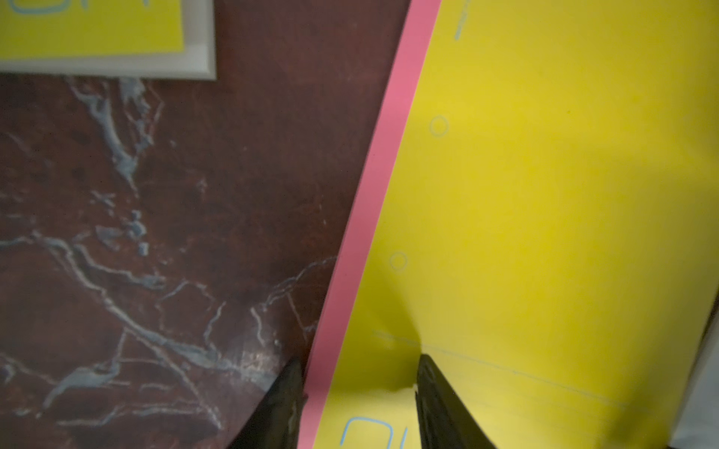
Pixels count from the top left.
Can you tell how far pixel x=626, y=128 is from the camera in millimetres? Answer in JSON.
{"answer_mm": 92}
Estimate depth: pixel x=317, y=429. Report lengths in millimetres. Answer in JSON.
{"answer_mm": 99}
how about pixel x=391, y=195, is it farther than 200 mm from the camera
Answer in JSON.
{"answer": false}
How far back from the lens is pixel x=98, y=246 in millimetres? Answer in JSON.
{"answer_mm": 88}
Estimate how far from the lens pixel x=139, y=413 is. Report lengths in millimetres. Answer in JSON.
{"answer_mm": 94}
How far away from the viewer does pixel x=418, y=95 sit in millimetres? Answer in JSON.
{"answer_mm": 90}
